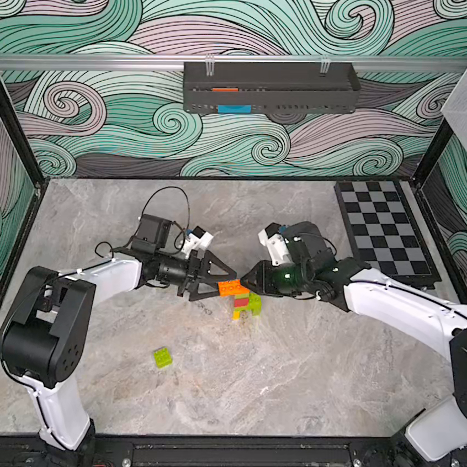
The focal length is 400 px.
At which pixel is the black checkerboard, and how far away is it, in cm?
(386, 231), 106.2 cm
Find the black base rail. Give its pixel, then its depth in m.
(266, 459), 0.762 m
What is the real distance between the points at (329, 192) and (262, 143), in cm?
25.2
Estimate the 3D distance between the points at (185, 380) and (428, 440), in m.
0.46
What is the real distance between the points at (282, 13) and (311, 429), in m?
0.88
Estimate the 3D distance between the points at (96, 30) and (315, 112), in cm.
60.2
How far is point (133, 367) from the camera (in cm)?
87.4
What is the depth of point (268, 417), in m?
0.81
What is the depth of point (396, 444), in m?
0.68
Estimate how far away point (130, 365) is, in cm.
87.3
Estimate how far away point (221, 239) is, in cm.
109.0
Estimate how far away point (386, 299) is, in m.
0.56
